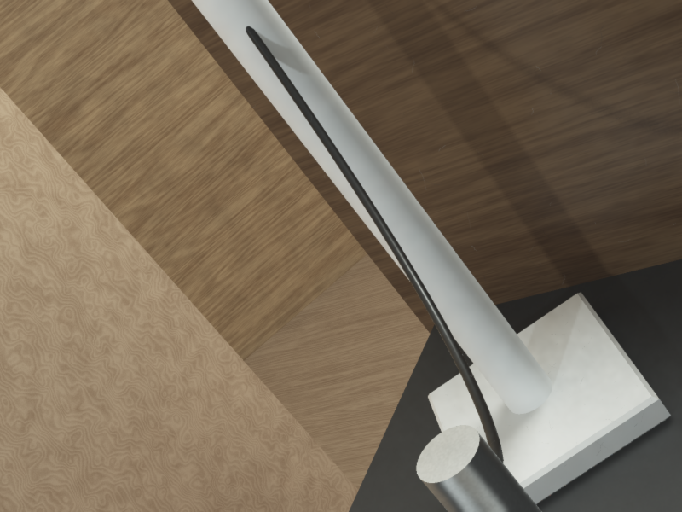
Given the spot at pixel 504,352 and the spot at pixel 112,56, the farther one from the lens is the spot at pixel 112,56.
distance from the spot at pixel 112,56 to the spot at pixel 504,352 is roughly 79.7 inches
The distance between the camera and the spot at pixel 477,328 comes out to 21.5 inches.
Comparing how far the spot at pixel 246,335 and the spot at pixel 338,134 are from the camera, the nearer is the spot at pixel 338,134.
